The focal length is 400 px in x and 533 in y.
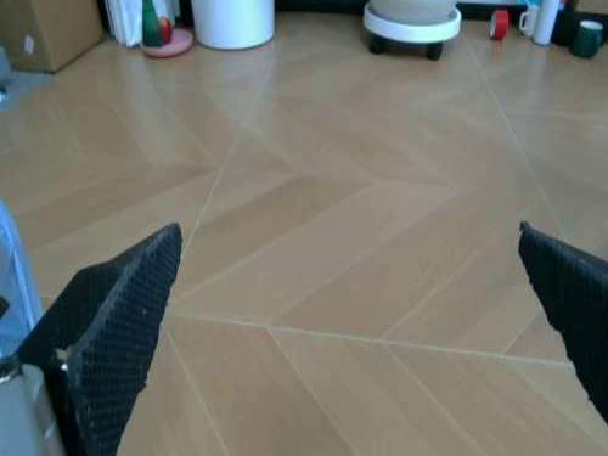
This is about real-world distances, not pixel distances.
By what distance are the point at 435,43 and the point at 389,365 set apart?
118.6cm

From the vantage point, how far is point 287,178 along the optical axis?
100.1 centimetres

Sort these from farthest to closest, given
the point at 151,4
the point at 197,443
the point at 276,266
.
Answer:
the point at 151,4, the point at 276,266, the point at 197,443

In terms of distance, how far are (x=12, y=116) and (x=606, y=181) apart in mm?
1714

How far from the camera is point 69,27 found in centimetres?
152.6

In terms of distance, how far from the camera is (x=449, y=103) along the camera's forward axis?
128.7cm

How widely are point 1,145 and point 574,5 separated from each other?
212.1 cm

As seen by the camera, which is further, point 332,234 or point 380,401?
point 332,234

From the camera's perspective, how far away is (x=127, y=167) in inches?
40.85

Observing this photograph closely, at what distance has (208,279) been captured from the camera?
766 millimetres

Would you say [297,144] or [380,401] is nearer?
[380,401]

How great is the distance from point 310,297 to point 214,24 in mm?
1182

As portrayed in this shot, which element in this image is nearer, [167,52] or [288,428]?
[288,428]

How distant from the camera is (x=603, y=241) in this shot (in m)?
0.836

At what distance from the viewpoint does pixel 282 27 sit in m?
1.839

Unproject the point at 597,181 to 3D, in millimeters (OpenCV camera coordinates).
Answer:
(750, -88, 989)

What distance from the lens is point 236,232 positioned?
86.0 centimetres

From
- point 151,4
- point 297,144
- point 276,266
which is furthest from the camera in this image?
point 151,4

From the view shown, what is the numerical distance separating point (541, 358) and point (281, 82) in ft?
3.472

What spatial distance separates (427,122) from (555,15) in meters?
0.903

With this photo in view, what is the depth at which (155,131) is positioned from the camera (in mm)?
1160

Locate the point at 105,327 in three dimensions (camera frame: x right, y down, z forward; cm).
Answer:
(-3.9, 1.5, 7.7)

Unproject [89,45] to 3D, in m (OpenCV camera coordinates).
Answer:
(-0.893, -0.569, 1.639)
